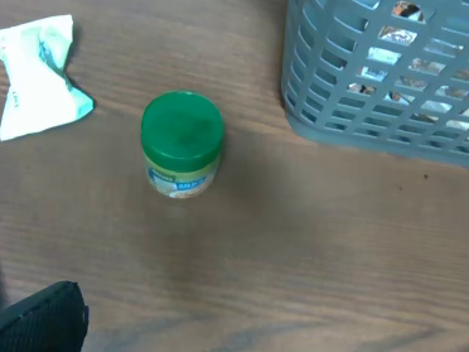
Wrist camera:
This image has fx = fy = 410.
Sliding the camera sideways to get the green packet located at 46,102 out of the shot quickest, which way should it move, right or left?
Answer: right
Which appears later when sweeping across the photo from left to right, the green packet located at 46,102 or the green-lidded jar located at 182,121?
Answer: the green-lidded jar
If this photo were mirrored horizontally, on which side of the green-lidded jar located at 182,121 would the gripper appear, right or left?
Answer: left
